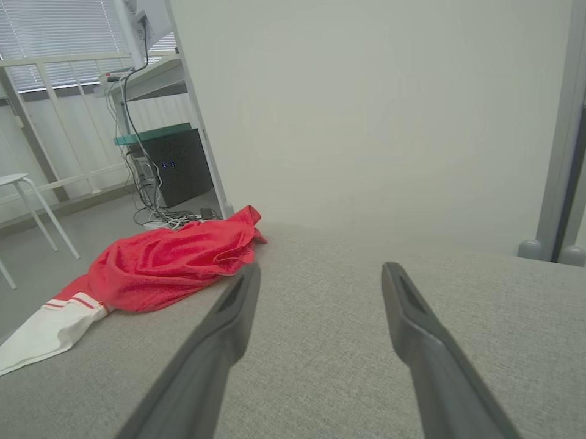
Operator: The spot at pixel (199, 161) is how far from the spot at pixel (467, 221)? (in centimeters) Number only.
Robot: 207.1
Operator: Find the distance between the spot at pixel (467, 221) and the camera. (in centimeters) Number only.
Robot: 61.7
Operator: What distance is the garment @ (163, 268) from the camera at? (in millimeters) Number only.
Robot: 360
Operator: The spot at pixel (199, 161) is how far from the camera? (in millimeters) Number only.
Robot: 2339
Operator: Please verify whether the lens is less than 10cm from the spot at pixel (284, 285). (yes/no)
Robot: No
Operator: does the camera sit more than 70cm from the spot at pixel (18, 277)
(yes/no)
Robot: Yes
